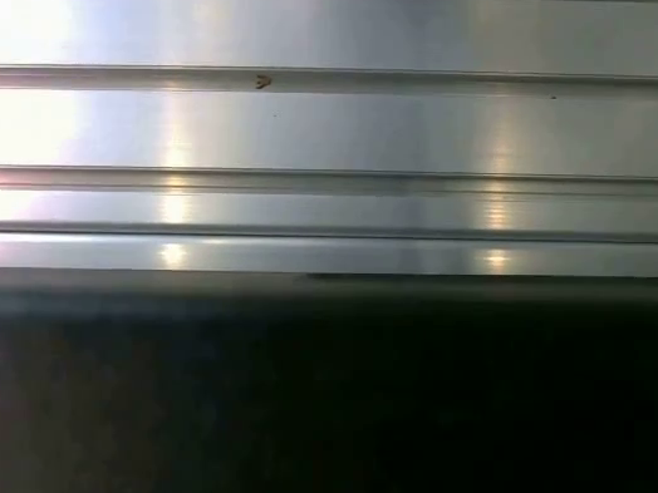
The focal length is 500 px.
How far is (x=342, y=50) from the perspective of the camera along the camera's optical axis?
199 mm

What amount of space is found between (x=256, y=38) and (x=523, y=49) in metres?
0.11

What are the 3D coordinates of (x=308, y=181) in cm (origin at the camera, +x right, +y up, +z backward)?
(-0.8, 2.6, -20.1)

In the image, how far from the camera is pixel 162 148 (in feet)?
0.65

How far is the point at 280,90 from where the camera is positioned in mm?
199

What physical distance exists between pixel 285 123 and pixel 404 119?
1.88 inches

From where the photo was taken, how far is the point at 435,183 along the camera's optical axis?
0.670ft

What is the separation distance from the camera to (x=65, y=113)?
0.639ft

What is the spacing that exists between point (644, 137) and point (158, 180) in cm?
19.7

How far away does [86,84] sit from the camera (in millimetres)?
195

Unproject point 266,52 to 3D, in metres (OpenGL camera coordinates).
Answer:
(-0.025, 0.078, -0.198)

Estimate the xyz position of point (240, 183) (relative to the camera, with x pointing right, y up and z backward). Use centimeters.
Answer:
(-3.6, 2.5, -20.0)

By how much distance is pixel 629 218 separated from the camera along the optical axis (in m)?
0.20

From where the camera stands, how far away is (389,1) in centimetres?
20.0

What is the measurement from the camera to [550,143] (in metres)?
0.20

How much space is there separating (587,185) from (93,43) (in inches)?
8.14

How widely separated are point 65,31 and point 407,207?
0.15m

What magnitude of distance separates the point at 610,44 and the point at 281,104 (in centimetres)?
13.4
